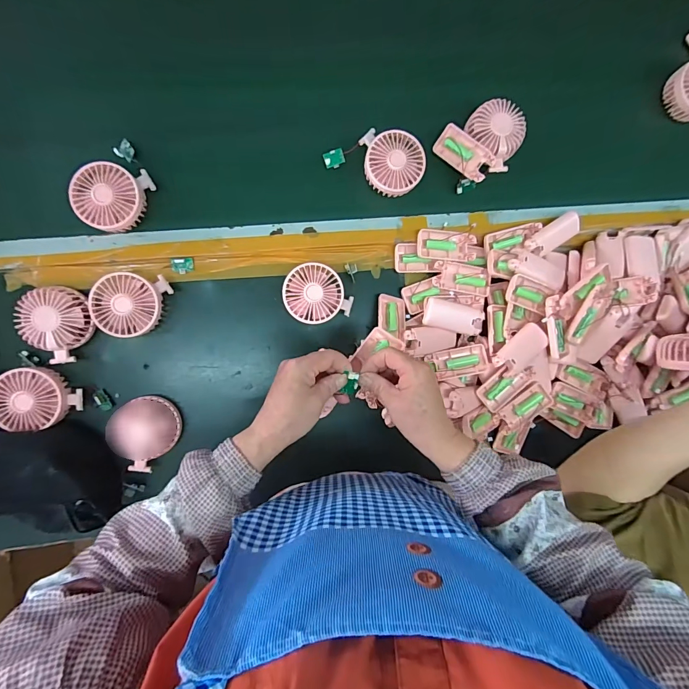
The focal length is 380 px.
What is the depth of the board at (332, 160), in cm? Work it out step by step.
Edge pixels: (323, 162), (344, 155)
Real size ≈ 3.4 cm
Apparent size = √((344 − 323)² + (162 − 155)²) = 22 px
Distance from the camera = focal length × real size / apparent size = 380 × 3.4 / 22 = 58.7 cm
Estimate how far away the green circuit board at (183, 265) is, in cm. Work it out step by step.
Edge pixels: (170, 265), (194, 265)
Real size ≈ 3.6 cm
Apparent size = 194 − 170 = 24 px
Distance from the camera = focal length × real size / apparent size = 380 × 3.6 / 24 = 57.0 cm
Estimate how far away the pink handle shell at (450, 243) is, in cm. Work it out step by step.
Edge pixels: (417, 237), (476, 241)
Real size ≈ 9.2 cm
Apparent size = √((476 − 417)² + (241 − 237)²) = 59 px
Distance from the camera = focal length × real size / apparent size = 380 × 9.2 / 59 = 59.3 cm
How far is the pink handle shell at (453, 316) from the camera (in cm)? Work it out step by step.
Edge pixels: (423, 309), (482, 323)
Real size ≈ 9.3 cm
Apparent size = √((482 − 423)² + (323 − 309)²) = 61 px
Distance from the camera = focal length × real size / apparent size = 380 × 9.3 / 61 = 57.9 cm
